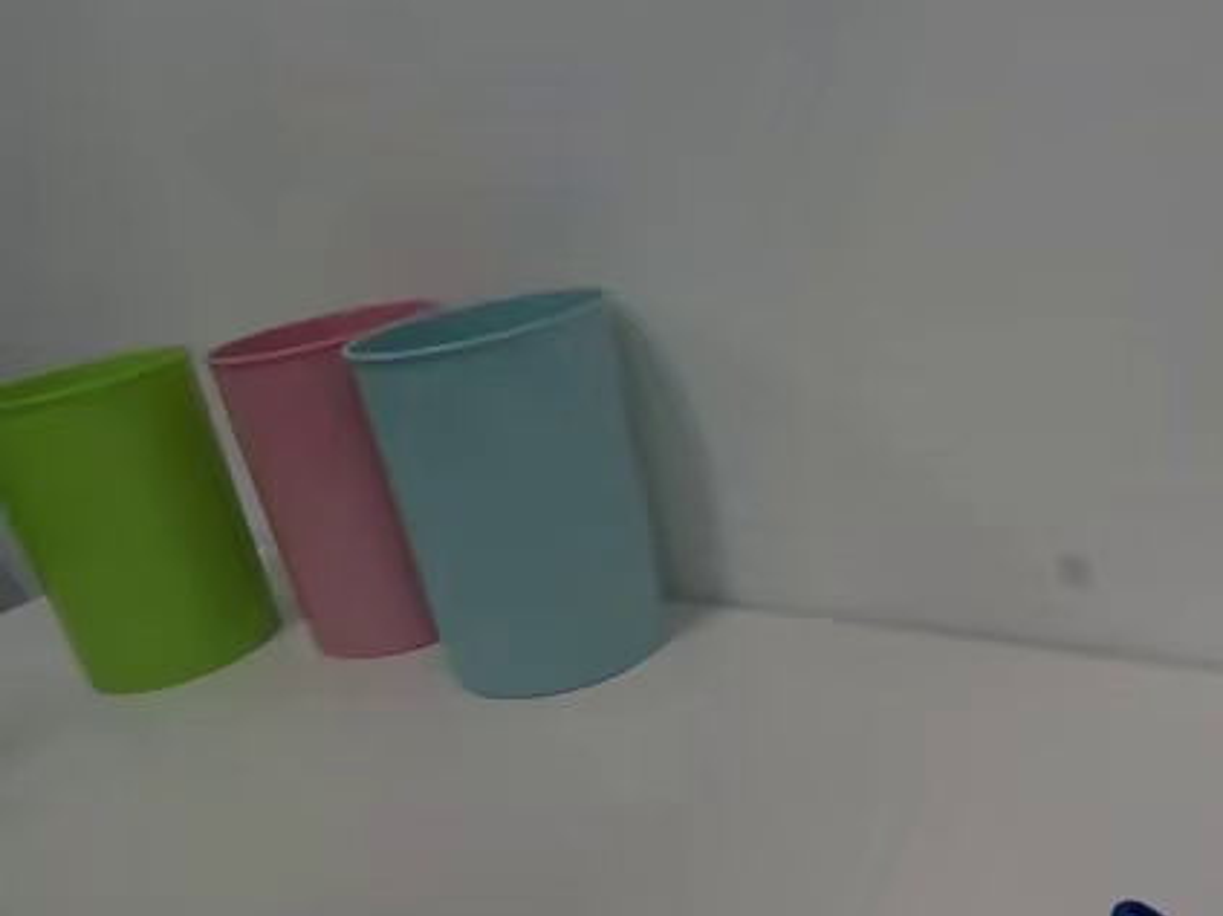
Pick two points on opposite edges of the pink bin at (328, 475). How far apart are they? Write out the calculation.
Actual size ≈ 23.2 cm
Edges: (322, 316), (322, 648)
Size in pixels = 648 - 316 = 332 px
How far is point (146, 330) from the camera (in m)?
0.964
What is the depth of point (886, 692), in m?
0.592
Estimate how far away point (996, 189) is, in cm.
51.4
